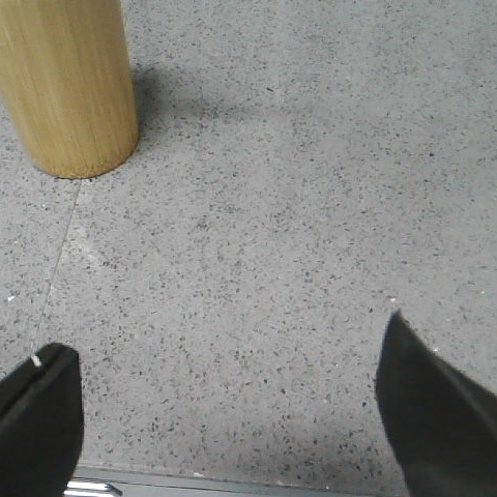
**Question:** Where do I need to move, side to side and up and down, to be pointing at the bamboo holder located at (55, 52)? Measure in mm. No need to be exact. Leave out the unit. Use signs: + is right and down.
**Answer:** [-86, -67]

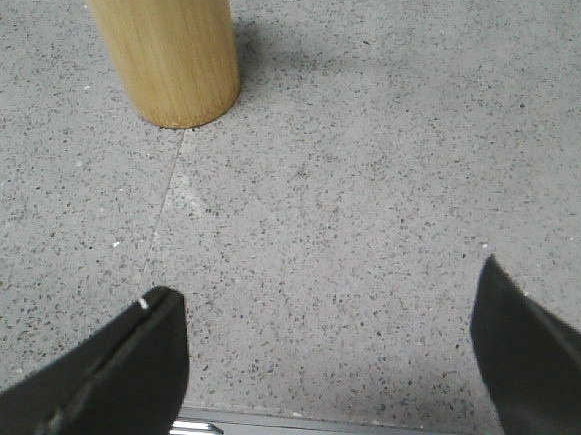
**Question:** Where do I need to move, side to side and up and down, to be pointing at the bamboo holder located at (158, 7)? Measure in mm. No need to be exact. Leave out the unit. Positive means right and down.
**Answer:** [-88, -66]

